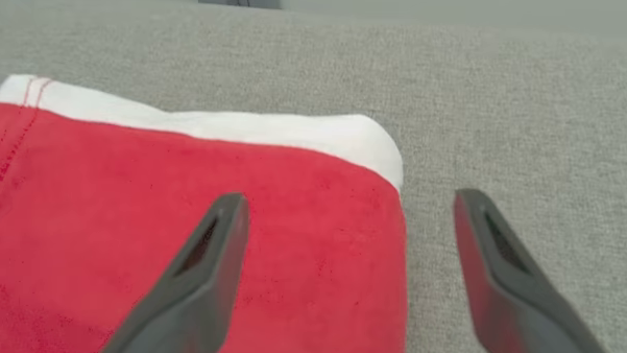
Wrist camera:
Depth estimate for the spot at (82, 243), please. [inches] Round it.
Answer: 6 in
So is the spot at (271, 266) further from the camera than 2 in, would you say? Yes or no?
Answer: yes
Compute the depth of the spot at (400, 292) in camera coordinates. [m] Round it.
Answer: 0.16 m
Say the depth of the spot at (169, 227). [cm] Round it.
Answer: 16 cm
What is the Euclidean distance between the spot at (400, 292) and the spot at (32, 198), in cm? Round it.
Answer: 12 cm
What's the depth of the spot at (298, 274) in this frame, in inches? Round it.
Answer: 6 in
